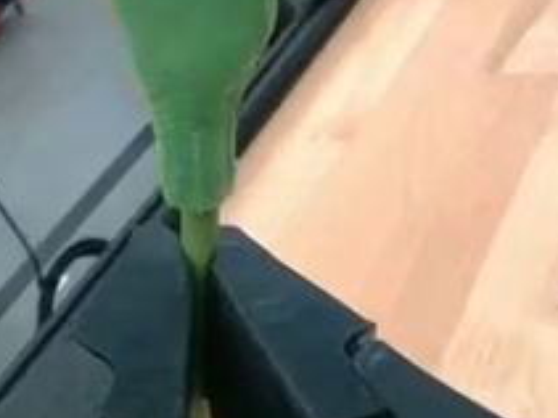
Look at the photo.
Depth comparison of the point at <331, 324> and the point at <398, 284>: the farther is the point at <398, 284>.
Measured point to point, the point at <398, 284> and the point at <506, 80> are 16.2 cm apart.
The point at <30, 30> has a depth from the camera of 302.4 cm.
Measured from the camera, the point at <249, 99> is 53.5 cm away.
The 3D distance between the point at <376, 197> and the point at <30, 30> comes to 281.7 cm.
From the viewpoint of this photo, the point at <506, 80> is 50.4 cm away.
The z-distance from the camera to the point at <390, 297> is 40.0 cm.
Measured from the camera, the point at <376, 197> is 45.6 cm away.
